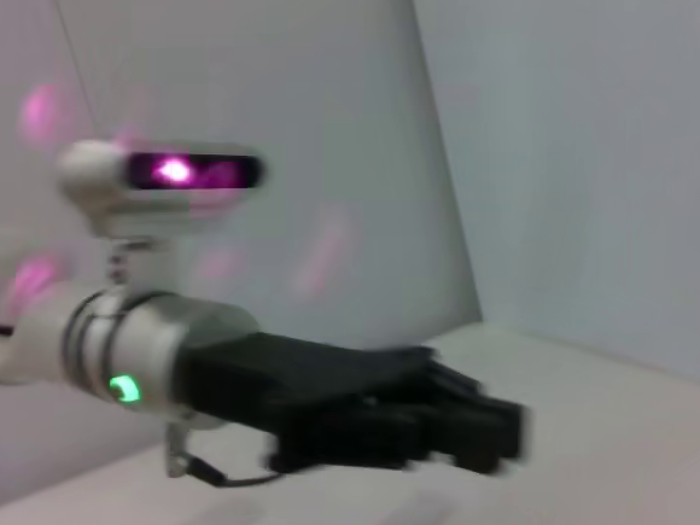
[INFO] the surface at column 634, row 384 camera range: 26 in
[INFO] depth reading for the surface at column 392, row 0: 32 in
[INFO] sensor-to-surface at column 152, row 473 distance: 29 in
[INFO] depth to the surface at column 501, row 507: 20 in
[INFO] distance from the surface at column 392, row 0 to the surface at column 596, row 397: 19 in
